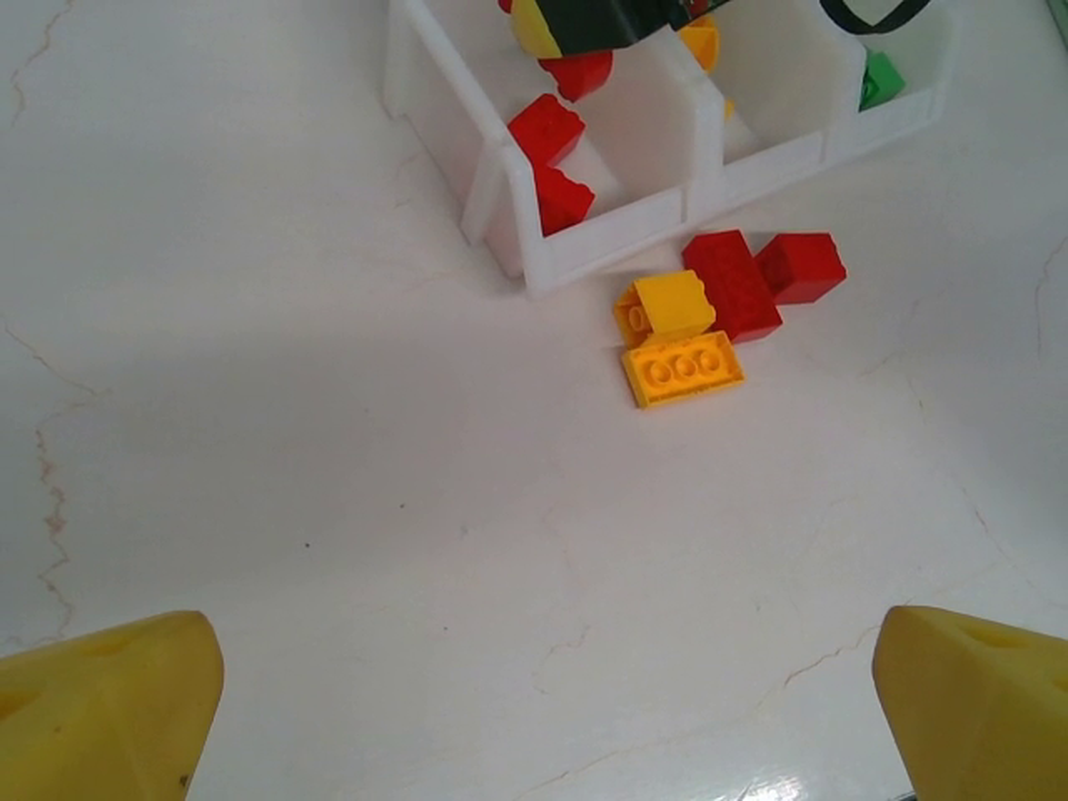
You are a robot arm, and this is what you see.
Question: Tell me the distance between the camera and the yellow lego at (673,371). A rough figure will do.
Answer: 35 cm

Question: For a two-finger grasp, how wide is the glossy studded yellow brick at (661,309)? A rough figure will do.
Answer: 5 cm

